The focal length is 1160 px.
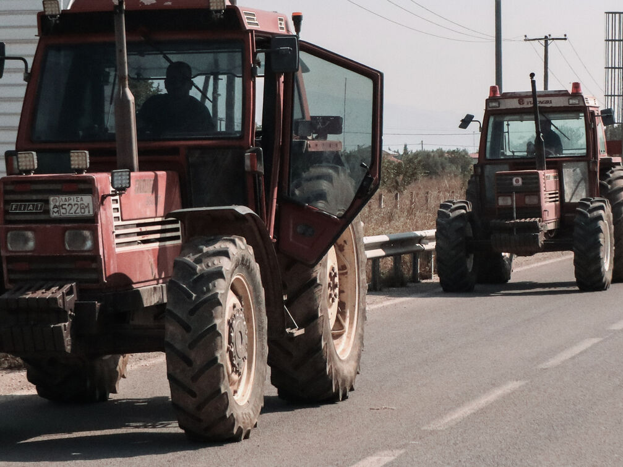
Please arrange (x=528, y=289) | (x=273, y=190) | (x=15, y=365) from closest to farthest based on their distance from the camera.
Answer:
1. (x=273, y=190)
2. (x=15, y=365)
3. (x=528, y=289)

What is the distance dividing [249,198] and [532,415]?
2.29 m

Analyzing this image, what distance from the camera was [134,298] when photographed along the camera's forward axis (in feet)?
21.3

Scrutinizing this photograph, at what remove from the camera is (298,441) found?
678 centimetres

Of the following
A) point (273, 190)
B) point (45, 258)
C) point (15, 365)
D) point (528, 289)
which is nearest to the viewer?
point (45, 258)

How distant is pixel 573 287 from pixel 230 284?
1048cm

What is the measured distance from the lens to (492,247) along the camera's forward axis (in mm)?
15744

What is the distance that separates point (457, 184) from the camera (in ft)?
130

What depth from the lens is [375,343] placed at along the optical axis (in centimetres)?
1101

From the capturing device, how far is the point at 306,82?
8008 mm

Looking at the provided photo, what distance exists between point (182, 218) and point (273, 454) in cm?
146

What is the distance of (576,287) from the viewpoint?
52.7 feet

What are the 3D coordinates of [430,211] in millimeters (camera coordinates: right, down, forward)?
(2857, -533, 27815)

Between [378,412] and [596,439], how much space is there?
151 cm

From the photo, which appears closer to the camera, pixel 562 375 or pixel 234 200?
pixel 234 200

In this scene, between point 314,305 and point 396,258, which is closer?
point 314,305

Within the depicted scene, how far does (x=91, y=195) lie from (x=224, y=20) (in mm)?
1767

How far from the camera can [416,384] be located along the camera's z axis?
28.6ft

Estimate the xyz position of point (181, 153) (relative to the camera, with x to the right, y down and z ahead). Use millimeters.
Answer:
(-820, -504, 7335)

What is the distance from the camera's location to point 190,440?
6.69m

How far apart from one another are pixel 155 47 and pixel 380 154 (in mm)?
1879

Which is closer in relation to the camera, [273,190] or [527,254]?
[273,190]

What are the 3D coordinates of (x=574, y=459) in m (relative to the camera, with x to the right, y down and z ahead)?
(1.42, 1.22, 6.27)
